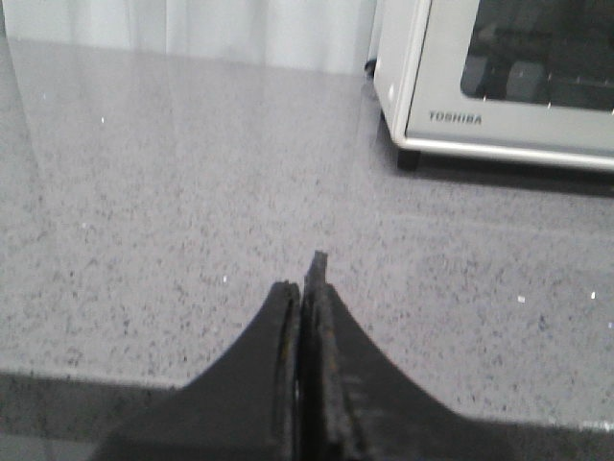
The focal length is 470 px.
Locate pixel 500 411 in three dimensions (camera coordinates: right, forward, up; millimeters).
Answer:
(76, 187, -80)

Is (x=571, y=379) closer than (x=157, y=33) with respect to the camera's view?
Yes

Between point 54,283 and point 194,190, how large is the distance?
0.123 m

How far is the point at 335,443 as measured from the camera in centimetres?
6.2

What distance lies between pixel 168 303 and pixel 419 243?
0.156 metres

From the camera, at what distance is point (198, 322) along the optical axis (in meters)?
0.216

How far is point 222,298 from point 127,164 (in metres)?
0.183

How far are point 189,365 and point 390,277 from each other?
119 mm

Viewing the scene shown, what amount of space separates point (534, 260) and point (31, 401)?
27.2cm

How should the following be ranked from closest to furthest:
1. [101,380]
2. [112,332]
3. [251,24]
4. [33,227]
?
[101,380], [112,332], [33,227], [251,24]

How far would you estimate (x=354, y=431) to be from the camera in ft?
0.199

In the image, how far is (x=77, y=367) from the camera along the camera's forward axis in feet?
0.620

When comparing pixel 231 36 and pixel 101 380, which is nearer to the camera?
pixel 101 380

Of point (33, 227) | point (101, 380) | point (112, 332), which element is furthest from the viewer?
point (33, 227)

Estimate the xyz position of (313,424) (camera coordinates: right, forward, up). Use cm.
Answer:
(0.1, 8.2, -3.7)

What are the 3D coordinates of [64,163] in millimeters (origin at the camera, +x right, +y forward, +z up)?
(-184, 358, 34)

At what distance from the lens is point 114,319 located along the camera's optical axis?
213 mm

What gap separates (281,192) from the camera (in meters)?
0.346

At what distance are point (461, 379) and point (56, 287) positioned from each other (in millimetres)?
192

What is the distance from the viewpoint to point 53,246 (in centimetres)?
26.0

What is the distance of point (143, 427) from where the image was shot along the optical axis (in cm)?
5.8

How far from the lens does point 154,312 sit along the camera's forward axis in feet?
0.720

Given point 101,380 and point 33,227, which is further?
point 33,227
